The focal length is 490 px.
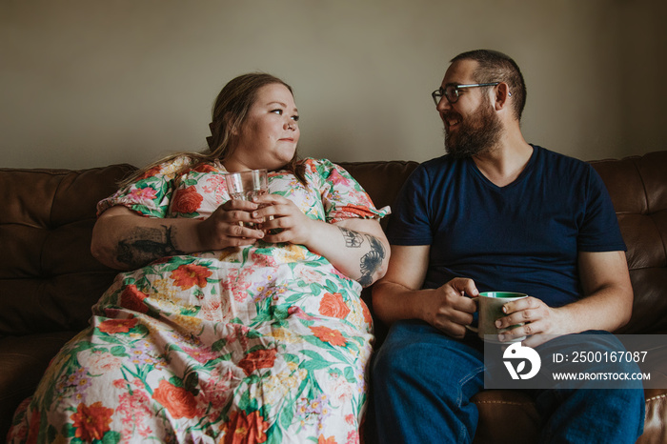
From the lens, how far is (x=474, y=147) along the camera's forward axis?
162 cm

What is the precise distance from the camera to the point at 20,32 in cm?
236

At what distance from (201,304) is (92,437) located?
1.28 feet

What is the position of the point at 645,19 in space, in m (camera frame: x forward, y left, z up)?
(2.13, -1.35, 0.88)

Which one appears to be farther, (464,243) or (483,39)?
(483,39)

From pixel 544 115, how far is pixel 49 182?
211 centimetres

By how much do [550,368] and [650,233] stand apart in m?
0.83

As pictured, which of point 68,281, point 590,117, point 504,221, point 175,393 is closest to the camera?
point 175,393

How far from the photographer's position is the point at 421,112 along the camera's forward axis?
224cm

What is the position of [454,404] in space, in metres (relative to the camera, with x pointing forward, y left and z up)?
(1.13, -0.28, -0.42)

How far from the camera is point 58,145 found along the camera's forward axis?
7.72ft

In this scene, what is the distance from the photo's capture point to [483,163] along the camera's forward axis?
164 cm

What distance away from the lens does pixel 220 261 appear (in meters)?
1.33

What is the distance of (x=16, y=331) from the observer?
180 centimetres

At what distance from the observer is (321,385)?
105 cm

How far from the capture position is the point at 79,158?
2352 millimetres

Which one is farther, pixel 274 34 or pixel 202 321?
pixel 274 34

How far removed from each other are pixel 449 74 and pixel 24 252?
1.69 meters

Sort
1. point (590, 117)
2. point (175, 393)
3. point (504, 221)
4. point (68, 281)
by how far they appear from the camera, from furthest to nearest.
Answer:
point (590, 117) → point (68, 281) → point (504, 221) → point (175, 393)

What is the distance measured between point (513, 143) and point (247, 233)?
0.93m

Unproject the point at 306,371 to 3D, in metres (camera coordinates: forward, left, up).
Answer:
(1.06, 0.06, -0.32)

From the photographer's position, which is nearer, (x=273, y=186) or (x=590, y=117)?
(x=273, y=186)

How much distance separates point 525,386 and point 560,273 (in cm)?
42
